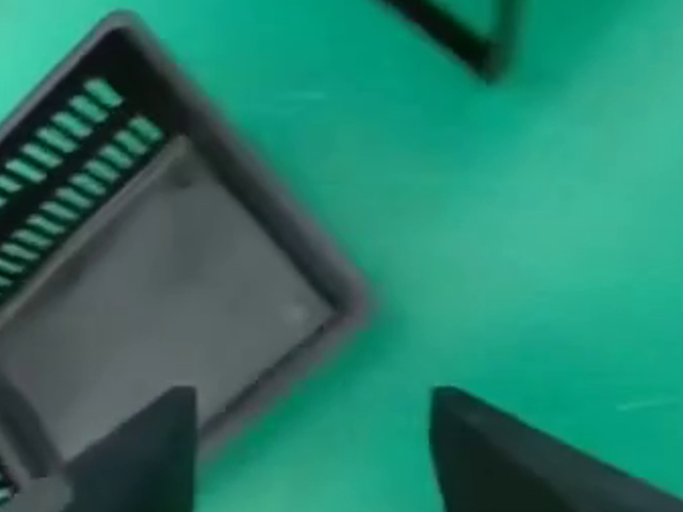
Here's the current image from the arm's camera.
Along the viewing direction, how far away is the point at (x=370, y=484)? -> About 20.6 cm.
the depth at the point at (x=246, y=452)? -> About 21.4 cm.
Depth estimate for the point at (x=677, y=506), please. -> About 6.6 cm.
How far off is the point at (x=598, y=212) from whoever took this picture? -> About 21.0 cm.
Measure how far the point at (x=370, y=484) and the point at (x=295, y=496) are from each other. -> About 2.5 cm.
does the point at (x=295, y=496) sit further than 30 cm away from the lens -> No.
